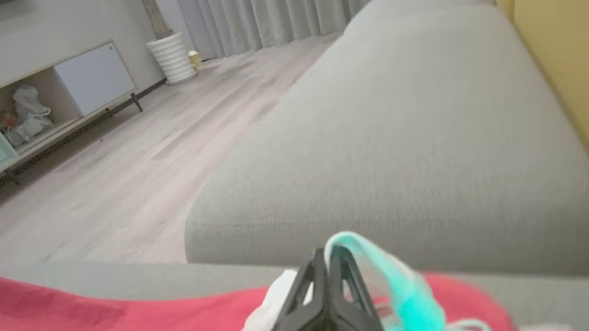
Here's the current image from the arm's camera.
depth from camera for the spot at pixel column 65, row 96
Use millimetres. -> 2393mm.
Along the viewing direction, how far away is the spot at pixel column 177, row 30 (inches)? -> 150.4in.
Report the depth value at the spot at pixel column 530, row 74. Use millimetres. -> 610mm.
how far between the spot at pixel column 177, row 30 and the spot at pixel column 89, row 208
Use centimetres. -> 270.2cm.
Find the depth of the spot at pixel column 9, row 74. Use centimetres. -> 243.5cm.
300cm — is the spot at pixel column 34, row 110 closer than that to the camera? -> Yes.
